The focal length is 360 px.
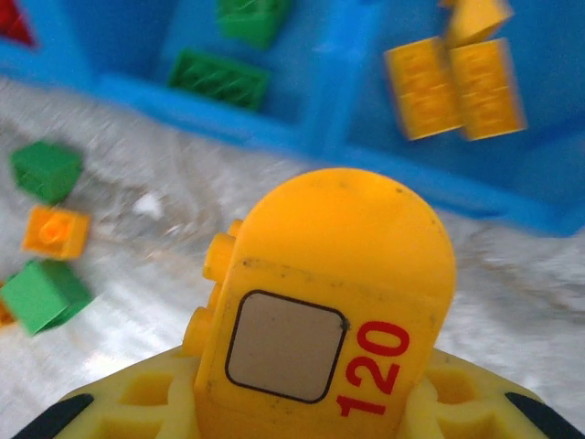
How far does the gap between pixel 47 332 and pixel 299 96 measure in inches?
10.07

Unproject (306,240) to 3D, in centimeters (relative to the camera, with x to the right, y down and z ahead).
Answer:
(0.2, 0.4, 6.4)

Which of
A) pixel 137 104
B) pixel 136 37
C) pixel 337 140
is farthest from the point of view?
pixel 136 37

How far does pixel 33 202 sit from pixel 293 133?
0.211 m

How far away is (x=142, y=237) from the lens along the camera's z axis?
0.265 meters

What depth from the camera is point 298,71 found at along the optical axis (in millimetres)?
264

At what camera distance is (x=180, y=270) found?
0.860 ft

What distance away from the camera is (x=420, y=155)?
0.844 ft

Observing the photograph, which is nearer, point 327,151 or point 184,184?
point 327,151

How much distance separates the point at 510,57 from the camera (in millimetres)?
259

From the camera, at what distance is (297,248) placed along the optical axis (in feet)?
0.211

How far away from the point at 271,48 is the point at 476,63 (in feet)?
0.475

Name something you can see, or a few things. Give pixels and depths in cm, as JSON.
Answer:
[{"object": "yellow-orange round-topped plastic brick", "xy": [329, 257], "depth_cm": 6.4}]

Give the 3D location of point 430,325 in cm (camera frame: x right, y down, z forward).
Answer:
(2.5, 1.9, 6.4)

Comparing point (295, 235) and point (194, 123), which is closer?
point (295, 235)

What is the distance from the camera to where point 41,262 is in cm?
24.1

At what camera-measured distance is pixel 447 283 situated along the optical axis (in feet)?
0.210
